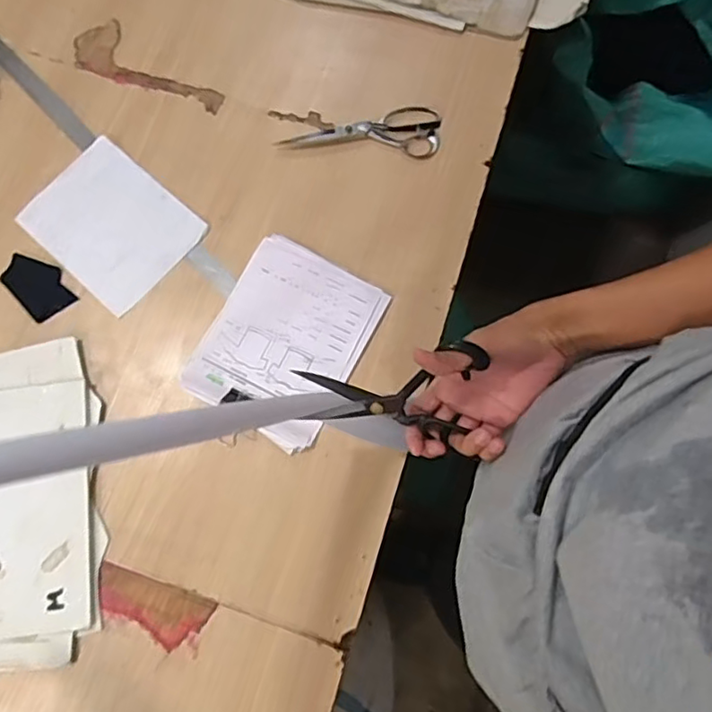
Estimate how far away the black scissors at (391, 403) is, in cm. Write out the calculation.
Edge pixels: (303, 379), (482, 348)
Actual size across the line of sight ≈ 16.3 cm
Size in the image = √((482 - 303)² + (379 - 348)²) = 182 px
Focal length ≈ 600 px
Distance = focal length · actual size / size in the image = 600 · 16.3 / 182 = 53.7 cm
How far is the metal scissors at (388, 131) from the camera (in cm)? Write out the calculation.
Edge pixels: (280, 141), (436, 153)
Actual size across the line of sight ≈ 21.3 cm
Size in the image = √((436 - 280)² + (153 - 141)²) = 156 px
Distance = focal length · actual size / size in the image = 600 · 21.3 / 156 = 81.9 cm
